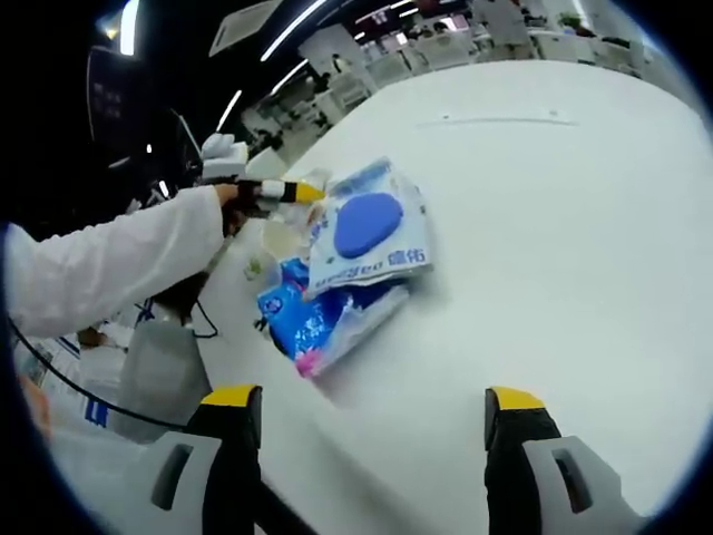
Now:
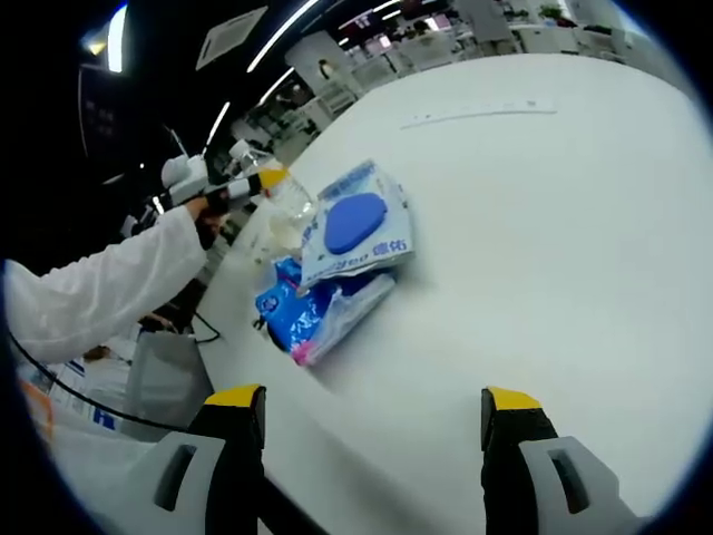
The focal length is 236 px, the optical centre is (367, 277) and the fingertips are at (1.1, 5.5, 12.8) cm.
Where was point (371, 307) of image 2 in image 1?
[382, 319]
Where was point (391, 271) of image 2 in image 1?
[406, 282]
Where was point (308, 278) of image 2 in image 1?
[316, 283]
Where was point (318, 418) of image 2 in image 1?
[320, 427]
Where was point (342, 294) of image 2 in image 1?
[354, 306]
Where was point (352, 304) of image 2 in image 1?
[363, 317]
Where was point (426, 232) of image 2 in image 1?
[443, 240]
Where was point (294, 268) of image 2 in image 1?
[301, 269]
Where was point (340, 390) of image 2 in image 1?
[345, 403]
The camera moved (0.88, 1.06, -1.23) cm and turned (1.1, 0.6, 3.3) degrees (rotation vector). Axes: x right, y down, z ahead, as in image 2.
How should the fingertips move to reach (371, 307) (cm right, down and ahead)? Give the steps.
Match in image 1: (382, 319)
Lens distortion: small
Without the rotation = (382, 319) rotated by (-1.1, -0.6, -3.3) degrees = (382, 323)
Disparity in y = 323 - 307 = 16 px
Pixels from centre = 323 - 277 = 46 px
Depth = (focal length · move down - pixels from centre · move ahead) / disparity = (236 · 1.06 - 46 · (-1.23)) / 16 = (250.16 - (-56.58)) / 16 = 306.74 / 16 = 19.2 cm
Right of the camera = (x - centre x) · depth / focal length = (371 - 367) · 19.2 / 236 = 0.3 cm
Down from the camera = (y - centre y) · depth / focal length = (307 - 277) · 19.2 / 236 = 2.4 cm
From the fingertips = (right, down, depth) - fingertips = (0.3, 2.4, 19.2) - (1.1, 5.5, 12.8) = (-0.8, -3.1, 6.4) cm
Is that point where the fingertips would close? no
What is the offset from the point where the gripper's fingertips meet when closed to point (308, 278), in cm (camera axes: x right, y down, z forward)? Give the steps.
Match in image 1: (316, 283)
Lens distortion: small
Without the rotation = (316, 283) rotated by (-1.1, -0.6, -3.3) degrees = (314, 291)
Disparity in y = 291 - 278 = 13 px
Pixels from centre = 291 - 277 = 14 px
Depth = (focal length · move down - pixels from centre · move ahead) / disparity = (236 · 1.06 - 14 · (-1.23)) / 13 = (250.16 - (-17.22)) / 13 = 267.38 / 13 = 20.6 cm
Right of the camera ≈ -5.3 cm
Down from the camera ≈ 0.1 cm
From the fingertips = (right, down, depth) - fingertips = (-5.3, 0.1, 20.6) - (1.1, 5.5, 12.8) = (-6.4, -5.4, 7.8) cm
Is that point where the fingertips would close? no
